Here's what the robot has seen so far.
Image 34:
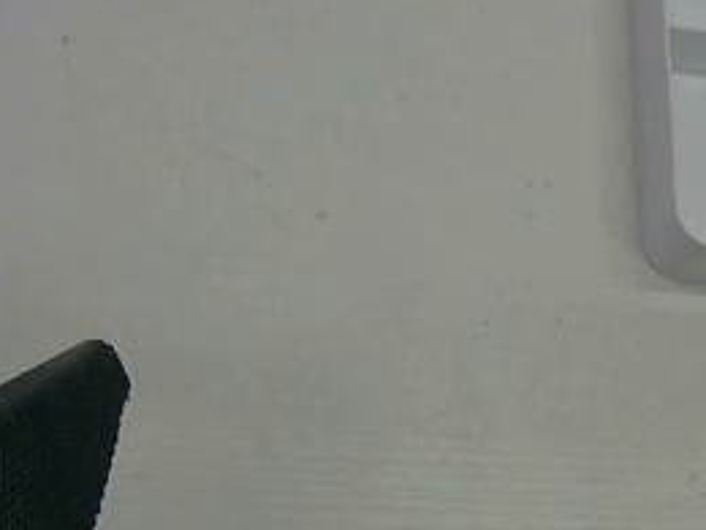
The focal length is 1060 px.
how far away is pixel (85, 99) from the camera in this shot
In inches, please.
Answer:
16.8 in
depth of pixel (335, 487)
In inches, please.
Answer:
15.0 in
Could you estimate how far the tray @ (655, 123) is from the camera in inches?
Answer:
16.7 in
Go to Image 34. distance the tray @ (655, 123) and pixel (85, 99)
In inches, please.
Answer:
9.0 in
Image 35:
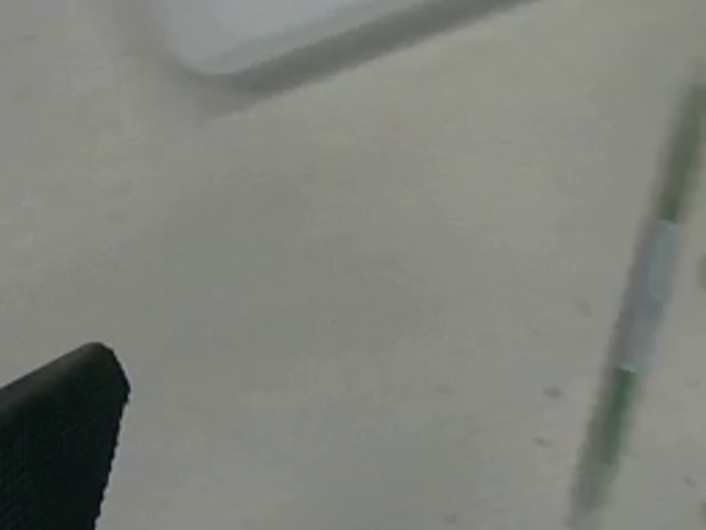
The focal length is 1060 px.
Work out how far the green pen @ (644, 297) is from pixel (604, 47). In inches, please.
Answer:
3.2 in
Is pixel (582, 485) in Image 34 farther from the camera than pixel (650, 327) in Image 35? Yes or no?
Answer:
yes
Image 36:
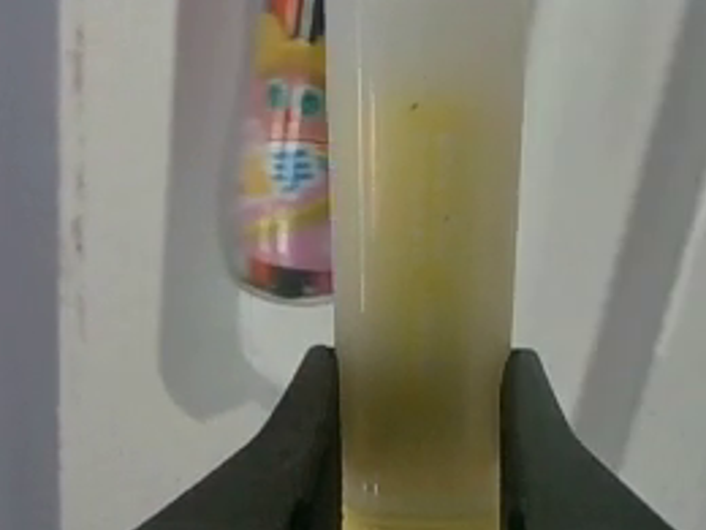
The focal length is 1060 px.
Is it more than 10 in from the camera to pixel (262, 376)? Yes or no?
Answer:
yes
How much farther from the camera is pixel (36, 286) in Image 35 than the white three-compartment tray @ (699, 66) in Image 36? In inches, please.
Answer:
4.0 in
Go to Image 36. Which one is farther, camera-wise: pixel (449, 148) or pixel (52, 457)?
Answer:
pixel (52, 457)
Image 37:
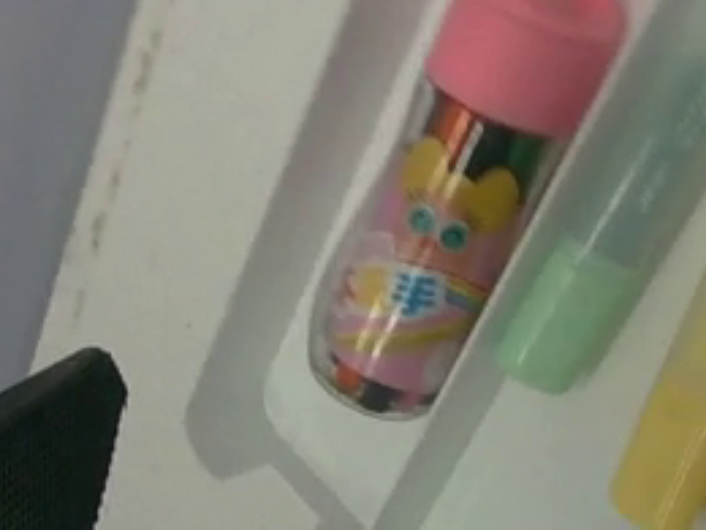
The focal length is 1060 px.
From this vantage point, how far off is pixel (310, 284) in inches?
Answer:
14.1 in
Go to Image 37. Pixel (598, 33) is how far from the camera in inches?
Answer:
9.9 in
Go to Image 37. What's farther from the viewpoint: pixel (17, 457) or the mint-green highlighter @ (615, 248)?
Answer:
the mint-green highlighter @ (615, 248)
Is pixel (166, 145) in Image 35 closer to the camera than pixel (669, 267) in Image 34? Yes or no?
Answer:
yes
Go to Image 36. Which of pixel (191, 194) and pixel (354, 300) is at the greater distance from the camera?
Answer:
pixel (191, 194)
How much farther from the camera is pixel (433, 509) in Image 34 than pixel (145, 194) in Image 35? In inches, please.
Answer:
2.1 in
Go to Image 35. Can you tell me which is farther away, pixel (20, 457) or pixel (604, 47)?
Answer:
pixel (604, 47)
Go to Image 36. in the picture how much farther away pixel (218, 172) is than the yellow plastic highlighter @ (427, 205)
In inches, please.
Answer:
8.8 in
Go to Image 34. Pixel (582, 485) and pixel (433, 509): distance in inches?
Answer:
2.3 in
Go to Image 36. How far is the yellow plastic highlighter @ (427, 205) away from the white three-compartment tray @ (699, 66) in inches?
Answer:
4.7 in
